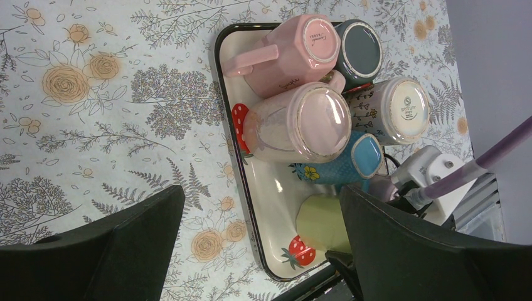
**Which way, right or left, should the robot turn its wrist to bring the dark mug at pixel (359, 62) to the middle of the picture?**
right

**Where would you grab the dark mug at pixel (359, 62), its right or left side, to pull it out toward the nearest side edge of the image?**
right

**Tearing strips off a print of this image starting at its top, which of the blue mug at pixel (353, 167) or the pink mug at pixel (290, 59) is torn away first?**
the pink mug

